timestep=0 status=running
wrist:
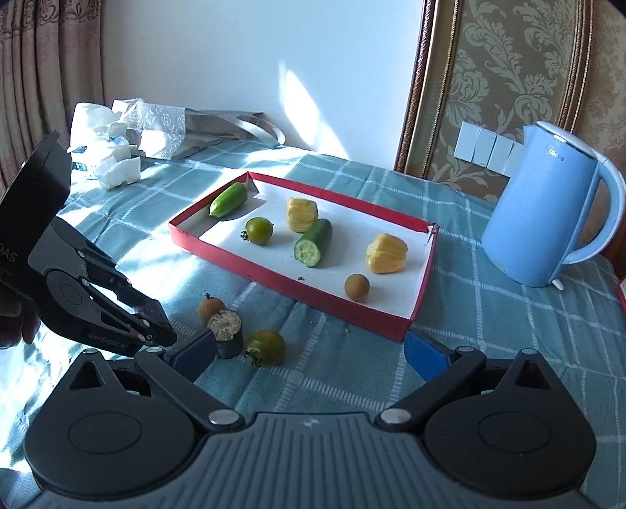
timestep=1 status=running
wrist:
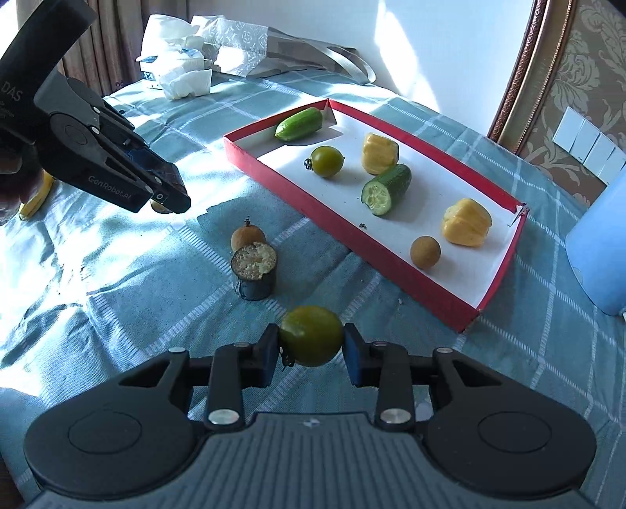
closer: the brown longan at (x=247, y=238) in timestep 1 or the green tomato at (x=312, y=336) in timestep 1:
green tomato
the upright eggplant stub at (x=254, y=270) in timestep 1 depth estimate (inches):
8
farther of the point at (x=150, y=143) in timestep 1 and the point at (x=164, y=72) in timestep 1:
point at (x=164, y=72) in timestep 1
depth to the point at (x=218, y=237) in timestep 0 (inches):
15
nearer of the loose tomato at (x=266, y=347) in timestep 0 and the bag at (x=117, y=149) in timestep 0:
loose tomato
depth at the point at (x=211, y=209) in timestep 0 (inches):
16
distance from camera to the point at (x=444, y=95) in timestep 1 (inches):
23
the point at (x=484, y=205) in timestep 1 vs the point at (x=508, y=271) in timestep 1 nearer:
point at (x=508, y=271) in timestep 1
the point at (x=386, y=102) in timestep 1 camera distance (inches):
18
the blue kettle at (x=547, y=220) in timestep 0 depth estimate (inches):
12
